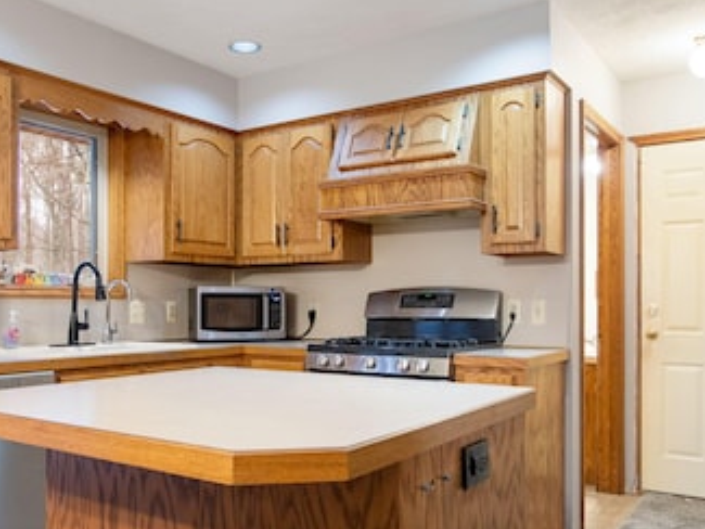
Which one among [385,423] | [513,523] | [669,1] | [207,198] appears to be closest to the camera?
[385,423]

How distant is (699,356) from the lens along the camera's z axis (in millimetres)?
4240

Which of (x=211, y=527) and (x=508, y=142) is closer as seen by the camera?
(x=211, y=527)

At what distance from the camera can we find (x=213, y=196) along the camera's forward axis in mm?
4132

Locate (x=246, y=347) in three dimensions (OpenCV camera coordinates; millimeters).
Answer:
(-547, 429, 3675)

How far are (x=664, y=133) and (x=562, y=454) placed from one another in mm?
2033

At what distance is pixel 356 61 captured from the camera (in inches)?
156

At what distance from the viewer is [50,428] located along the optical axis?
1.17 metres

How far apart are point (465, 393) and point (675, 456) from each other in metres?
3.27

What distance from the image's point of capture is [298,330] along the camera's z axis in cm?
434

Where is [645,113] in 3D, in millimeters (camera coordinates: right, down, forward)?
(1682, -864, 4401)

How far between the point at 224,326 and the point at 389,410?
8.93 ft

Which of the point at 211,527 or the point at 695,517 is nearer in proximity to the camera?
the point at 211,527

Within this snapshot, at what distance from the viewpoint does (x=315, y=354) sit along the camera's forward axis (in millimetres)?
3416

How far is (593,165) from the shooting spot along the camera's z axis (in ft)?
14.6

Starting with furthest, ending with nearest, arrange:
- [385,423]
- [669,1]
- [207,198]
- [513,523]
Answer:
[207,198] > [669,1] > [513,523] > [385,423]

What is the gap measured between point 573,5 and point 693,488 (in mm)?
2735

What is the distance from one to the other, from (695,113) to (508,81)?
146 cm

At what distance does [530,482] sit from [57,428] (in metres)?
2.32

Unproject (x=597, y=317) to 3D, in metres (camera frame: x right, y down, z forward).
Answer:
(1.42, 0.32, 4.37)

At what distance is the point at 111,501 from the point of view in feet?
4.86

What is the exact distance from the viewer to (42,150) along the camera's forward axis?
11.8ft

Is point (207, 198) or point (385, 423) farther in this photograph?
point (207, 198)
